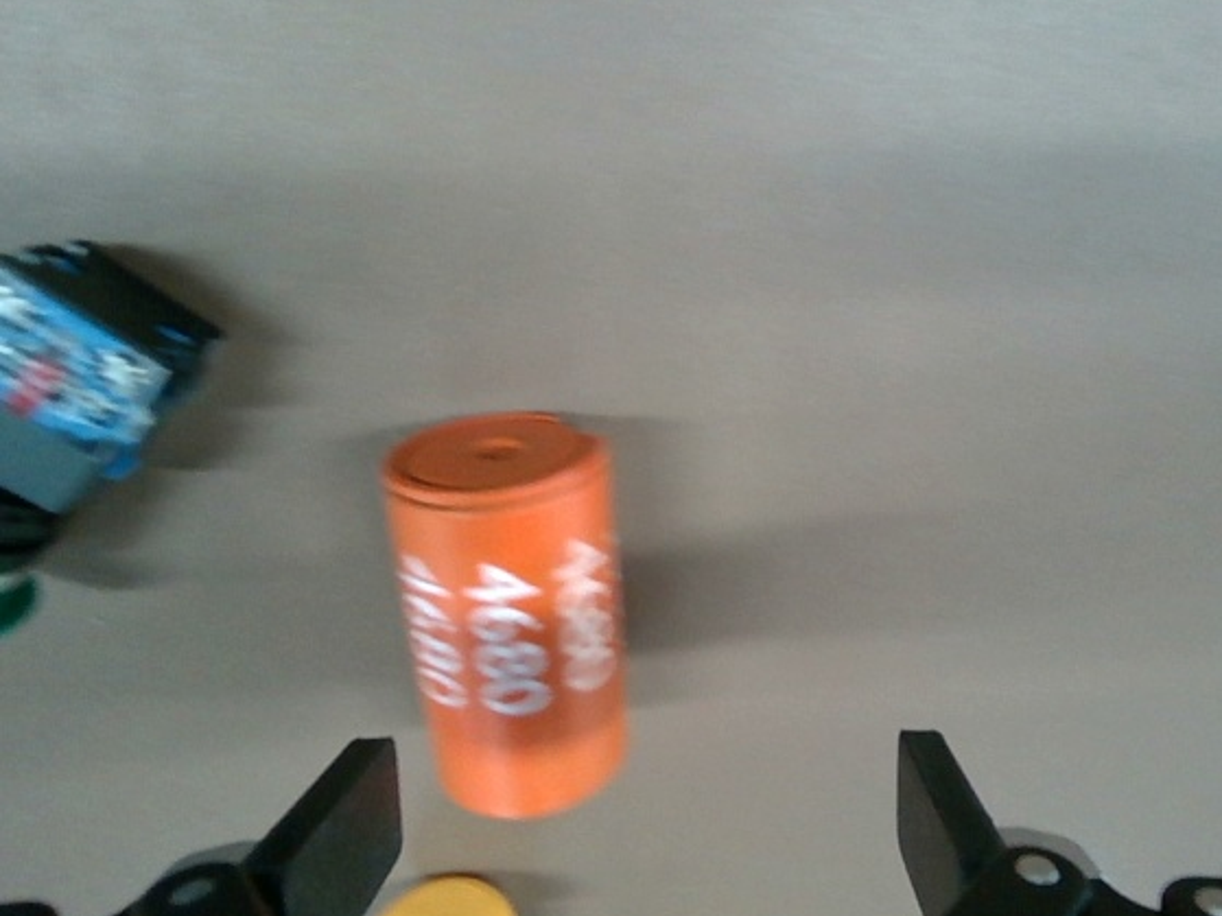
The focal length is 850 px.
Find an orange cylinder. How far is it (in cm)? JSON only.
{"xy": [503, 495], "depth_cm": 16.4}
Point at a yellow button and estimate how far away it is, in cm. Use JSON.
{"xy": [453, 910], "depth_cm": 23.2}
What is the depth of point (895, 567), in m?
0.22
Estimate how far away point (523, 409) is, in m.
0.20
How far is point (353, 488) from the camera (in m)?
0.20
